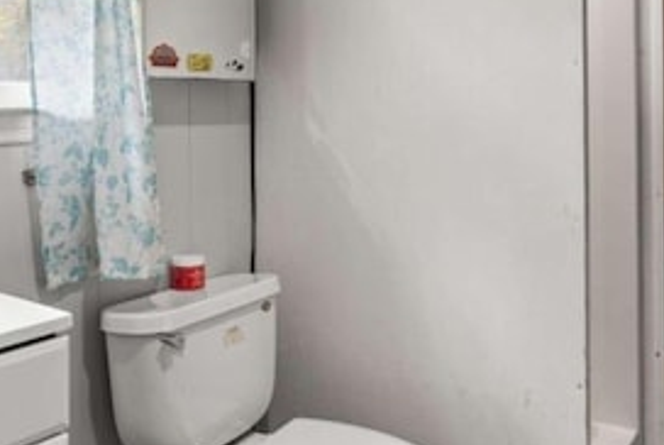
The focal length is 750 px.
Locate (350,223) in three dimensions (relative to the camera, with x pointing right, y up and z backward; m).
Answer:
(0.04, 0.00, -2.03)

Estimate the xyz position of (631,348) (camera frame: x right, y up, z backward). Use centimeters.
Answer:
(92, -38, -252)

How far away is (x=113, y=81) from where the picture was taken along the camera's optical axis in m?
1.56

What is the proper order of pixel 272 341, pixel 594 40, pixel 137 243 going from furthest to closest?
pixel 594 40 > pixel 272 341 > pixel 137 243

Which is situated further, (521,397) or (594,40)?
(594,40)

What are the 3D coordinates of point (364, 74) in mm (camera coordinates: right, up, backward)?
(81, 389, -1952)

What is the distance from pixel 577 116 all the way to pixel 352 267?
692mm

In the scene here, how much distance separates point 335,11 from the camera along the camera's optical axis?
197cm

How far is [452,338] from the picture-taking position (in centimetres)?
192

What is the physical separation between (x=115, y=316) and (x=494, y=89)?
3.28 feet

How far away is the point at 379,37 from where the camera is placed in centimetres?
192

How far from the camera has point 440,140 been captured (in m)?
1.87

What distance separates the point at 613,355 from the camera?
8.37ft

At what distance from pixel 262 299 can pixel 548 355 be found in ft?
2.18

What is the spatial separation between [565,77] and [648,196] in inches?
37.9

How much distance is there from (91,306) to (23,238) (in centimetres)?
25

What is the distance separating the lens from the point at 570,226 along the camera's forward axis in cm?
173

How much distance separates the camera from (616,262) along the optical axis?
2.51 m

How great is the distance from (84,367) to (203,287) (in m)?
0.33

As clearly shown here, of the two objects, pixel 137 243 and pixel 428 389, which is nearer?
pixel 137 243

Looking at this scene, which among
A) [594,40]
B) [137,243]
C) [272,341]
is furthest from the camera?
[594,40]

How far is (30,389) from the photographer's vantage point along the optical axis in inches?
44.3
